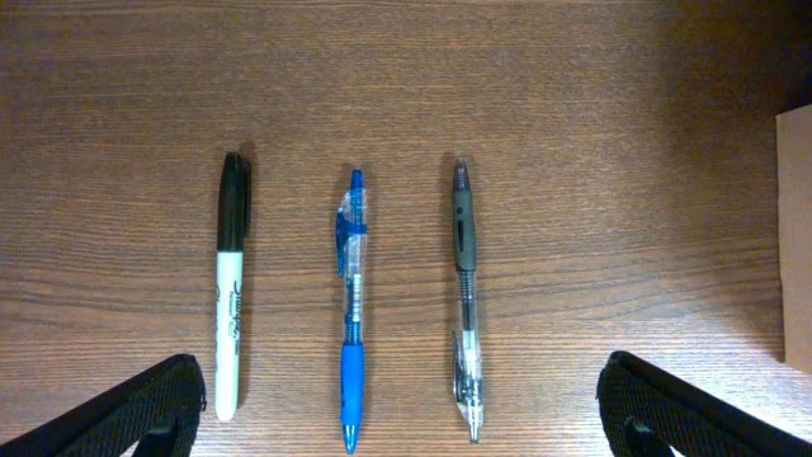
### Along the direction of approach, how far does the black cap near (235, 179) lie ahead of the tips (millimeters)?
Approx. 126 mm

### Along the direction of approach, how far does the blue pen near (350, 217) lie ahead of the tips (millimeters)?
Approx. 119 mm

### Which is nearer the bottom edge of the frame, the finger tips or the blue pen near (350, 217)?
The finger tips

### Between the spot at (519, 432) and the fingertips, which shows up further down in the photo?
The spot at (519, 432)

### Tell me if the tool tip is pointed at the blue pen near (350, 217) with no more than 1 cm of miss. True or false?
False

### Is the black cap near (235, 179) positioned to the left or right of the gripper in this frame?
Left

